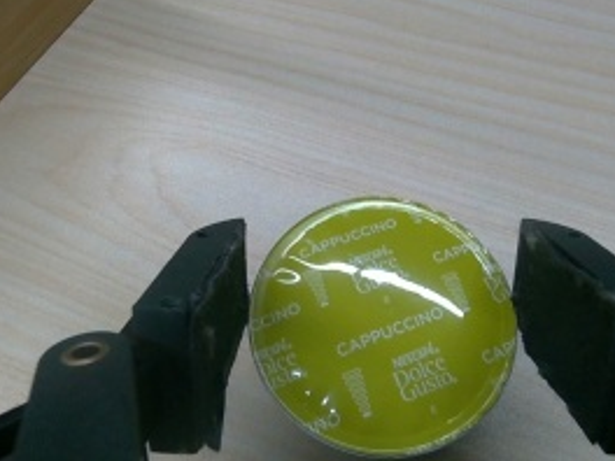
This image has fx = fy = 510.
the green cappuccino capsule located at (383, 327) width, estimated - 4 centimetres
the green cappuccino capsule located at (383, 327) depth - 8 centimetres
